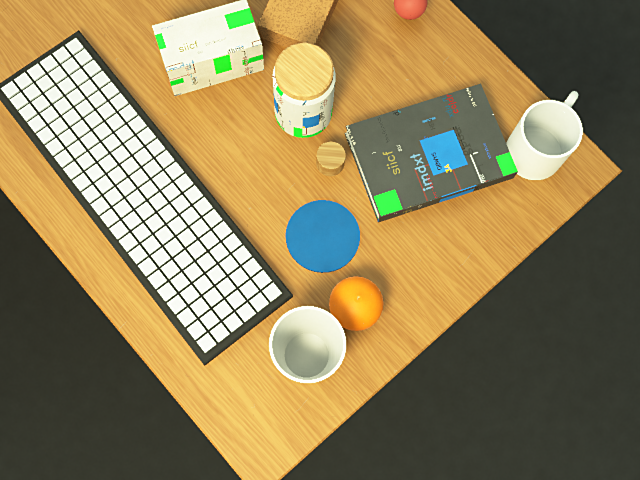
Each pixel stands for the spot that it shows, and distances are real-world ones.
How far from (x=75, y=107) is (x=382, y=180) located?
385 millimetres

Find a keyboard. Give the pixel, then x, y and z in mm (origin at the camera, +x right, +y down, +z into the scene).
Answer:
(143, 197), at (-211, -51, 1050)

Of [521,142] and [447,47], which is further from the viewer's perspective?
[447,47]

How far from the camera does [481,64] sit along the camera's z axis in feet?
3.681

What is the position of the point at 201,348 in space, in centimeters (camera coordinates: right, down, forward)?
(-13.6, 12.4, 100.6)

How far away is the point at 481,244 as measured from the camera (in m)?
1.061

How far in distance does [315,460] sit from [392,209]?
691mm

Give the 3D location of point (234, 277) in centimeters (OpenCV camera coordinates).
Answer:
(-10.0, 4.4, 102.5)

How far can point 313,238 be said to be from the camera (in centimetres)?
105.3

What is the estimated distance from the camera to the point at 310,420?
3.287 ft

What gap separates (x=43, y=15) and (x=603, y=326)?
1.125m

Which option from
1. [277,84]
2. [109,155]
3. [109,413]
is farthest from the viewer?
[109,413]

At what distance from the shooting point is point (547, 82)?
177.8 centimetres

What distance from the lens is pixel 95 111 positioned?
1074 millimetres

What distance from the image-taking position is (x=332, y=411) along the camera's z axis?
3.298 ft

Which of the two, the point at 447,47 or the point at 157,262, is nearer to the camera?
the point at 157,262

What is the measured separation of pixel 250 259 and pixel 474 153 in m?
0.299

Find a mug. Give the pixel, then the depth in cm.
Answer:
(546, 136), 109.4 cm

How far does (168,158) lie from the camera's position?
106.0 cm
